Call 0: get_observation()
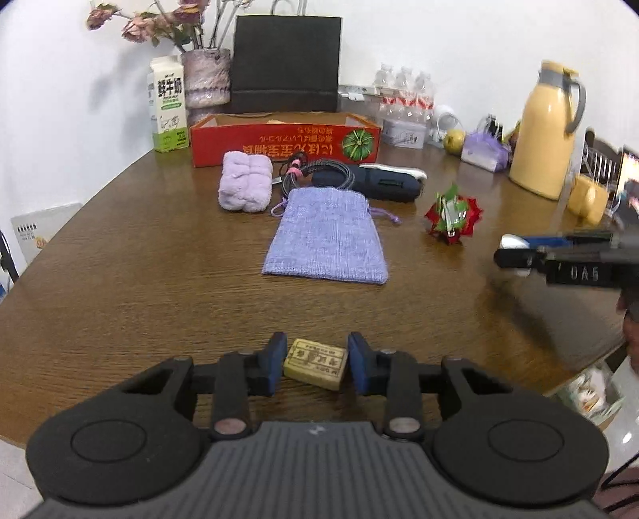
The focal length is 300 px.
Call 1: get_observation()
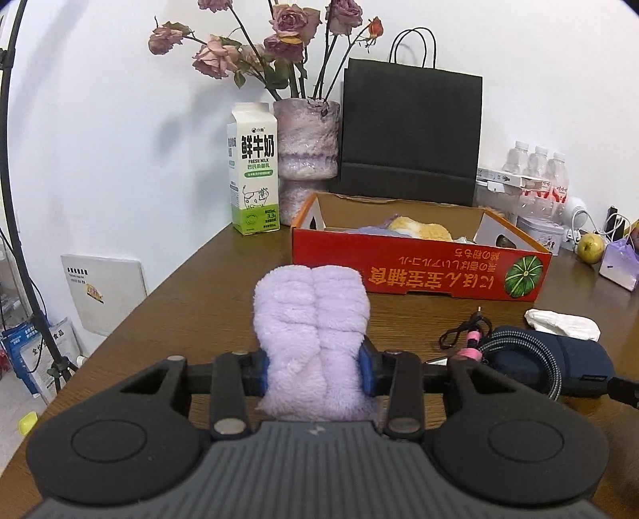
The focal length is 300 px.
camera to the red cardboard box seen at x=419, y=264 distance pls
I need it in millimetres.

313 millimeters

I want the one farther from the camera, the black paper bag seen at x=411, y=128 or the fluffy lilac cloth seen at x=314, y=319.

The black paper bag

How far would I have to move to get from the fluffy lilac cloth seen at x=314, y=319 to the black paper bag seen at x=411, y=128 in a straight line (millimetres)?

460 millimeters

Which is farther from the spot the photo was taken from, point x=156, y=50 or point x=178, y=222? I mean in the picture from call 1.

Point x=178, y=222

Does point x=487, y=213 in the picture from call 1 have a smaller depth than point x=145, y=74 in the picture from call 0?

Yes

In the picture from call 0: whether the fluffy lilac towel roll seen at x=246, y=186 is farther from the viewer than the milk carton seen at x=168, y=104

No

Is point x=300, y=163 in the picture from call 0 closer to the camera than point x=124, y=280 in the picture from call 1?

Yes

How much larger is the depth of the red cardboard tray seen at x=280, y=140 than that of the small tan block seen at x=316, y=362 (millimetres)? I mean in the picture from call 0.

318 millimeters

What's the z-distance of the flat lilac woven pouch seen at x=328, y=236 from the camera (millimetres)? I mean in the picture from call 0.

272 millimeters

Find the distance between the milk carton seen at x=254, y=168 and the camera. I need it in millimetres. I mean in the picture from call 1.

474 millimeters

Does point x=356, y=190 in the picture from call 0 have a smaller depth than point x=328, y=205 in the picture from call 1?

Yes

